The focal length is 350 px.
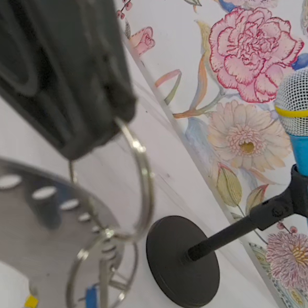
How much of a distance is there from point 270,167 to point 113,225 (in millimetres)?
549

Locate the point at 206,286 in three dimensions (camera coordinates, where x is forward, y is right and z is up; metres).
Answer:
(0.478, 0.064, -0.161)

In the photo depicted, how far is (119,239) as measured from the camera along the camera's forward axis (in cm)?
9.5

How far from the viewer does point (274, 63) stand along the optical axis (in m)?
0.579

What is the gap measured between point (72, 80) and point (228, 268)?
0.535 metres

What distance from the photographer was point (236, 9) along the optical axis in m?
0.599

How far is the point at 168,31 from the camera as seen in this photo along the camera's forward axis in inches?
26.79

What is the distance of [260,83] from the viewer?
595mm

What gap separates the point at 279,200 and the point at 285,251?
260 mm

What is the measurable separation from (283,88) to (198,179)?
0.297m

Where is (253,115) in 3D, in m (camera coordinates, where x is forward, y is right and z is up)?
(0.610, 0.155, 0.059)

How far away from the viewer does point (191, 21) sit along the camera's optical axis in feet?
2.133

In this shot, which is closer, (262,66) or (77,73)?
(77,73)

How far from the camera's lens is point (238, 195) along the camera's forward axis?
64.6 cm

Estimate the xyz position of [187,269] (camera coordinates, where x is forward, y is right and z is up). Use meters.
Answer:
(0.471, 0.039, -0.140)

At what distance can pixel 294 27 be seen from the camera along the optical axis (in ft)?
1.821

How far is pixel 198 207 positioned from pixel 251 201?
0.369 ft

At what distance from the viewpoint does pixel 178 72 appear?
26.77 inches

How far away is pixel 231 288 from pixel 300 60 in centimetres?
32.3
